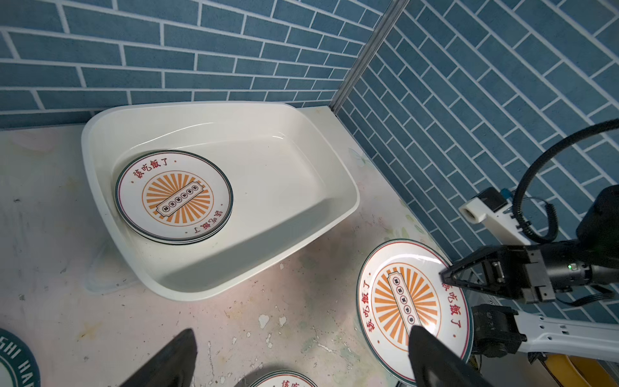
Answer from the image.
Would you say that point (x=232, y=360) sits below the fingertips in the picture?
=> yes
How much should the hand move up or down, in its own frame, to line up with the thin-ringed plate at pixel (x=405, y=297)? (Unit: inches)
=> down: 5.9in
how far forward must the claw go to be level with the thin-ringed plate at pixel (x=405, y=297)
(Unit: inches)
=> ~6.3in
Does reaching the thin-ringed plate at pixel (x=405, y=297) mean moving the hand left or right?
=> right
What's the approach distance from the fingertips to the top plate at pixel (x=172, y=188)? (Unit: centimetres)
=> ~30.3cm
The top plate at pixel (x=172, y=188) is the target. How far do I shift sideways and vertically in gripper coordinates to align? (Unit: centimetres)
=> left: 22.3cm / down: 5.1cm
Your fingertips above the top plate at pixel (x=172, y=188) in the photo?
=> no
